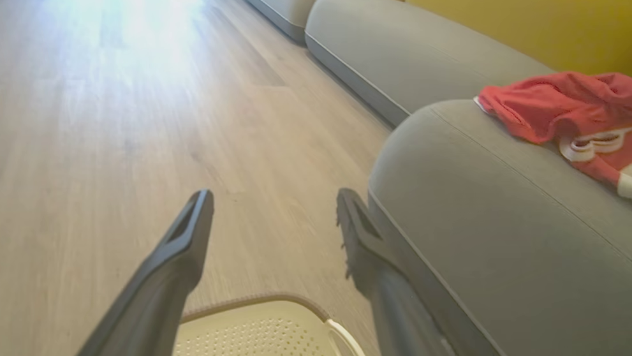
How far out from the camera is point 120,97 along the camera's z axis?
3.068 feet

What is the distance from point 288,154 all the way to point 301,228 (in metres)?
0.29

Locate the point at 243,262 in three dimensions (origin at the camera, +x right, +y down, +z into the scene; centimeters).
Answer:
(-14.8, 17.0, 62.5)

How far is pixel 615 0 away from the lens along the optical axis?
1159 millimetres

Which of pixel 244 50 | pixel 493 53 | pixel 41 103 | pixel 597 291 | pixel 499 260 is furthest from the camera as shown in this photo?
pixel 244 50

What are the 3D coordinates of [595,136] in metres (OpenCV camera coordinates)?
(0.393, -0.058, 0.463)

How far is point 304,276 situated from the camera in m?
0.64

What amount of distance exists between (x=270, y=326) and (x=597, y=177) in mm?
503

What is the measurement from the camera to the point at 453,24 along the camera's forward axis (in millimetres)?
1336

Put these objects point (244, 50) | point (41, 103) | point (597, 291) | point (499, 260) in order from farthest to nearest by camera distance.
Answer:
point (244, 50), point (41, 103), point (499, 260), point (597, 291)

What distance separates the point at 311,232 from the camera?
0.73 meters

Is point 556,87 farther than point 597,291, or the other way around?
point 556,87

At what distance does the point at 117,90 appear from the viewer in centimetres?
96.5

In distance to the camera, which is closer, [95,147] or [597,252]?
[597,252]

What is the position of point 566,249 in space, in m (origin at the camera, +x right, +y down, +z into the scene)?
(0.321, 0.091, 0.429)

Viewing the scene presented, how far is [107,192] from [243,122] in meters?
0.48

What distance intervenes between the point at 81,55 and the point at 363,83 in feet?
3.71

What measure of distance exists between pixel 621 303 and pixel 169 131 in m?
0.97

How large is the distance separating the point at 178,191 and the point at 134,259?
0.20 metres

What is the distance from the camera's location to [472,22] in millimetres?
1513

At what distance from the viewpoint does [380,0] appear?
147.6cm

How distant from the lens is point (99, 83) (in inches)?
37.96

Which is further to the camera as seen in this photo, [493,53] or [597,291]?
[493,53]
